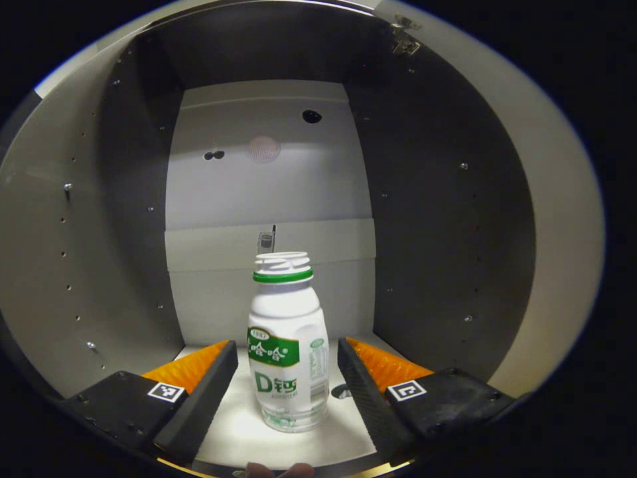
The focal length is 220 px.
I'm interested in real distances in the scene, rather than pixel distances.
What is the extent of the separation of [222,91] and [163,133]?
0.569 feet

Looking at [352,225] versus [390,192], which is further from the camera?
[352,225]

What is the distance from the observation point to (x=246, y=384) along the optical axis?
210mm

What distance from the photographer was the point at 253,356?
120mm

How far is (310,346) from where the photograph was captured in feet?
0.396

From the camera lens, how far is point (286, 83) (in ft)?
1.136

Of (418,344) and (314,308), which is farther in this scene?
(418,344)

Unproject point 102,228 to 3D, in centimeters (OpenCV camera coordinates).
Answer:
(-21.4, -1.4, 12.9)

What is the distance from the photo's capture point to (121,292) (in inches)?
5.88

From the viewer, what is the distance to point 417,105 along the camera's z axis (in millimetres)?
190

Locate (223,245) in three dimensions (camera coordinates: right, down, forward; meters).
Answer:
(-0.145, 0.012, 0.300)

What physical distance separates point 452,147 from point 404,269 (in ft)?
0.630

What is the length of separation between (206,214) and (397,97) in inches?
14.00

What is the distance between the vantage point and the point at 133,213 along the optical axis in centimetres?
18.9

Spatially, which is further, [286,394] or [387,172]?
[387,172]

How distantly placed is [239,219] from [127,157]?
0.203 m

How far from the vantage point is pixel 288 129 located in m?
0.342
